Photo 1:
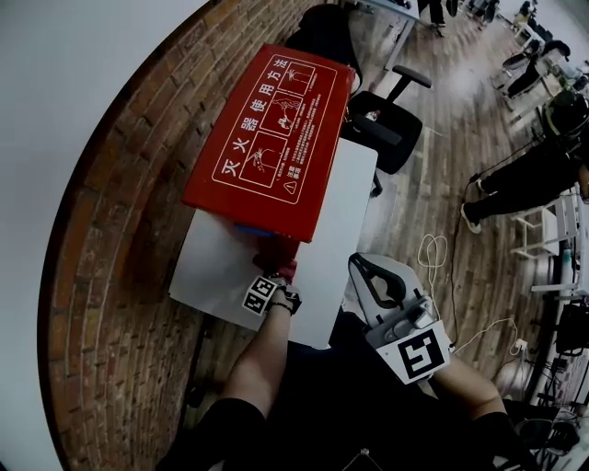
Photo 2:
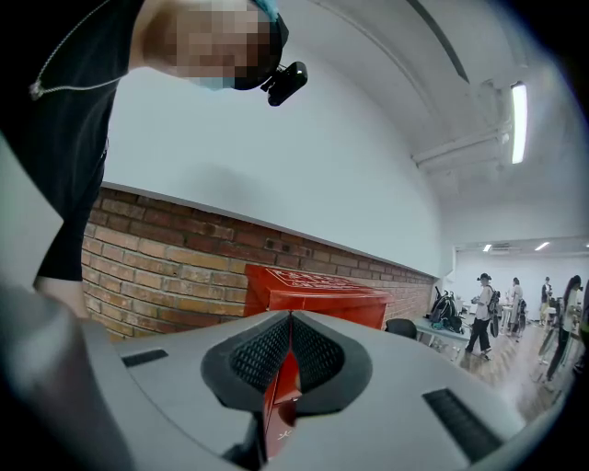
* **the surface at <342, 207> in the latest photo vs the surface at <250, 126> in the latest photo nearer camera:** the surface at <250, 126> in the latest photo
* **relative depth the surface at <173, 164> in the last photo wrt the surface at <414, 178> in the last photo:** -85.4 centimetres
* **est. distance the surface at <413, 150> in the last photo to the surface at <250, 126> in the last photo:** 206.5 centimetres
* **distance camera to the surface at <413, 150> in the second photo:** 130.8 centimetres
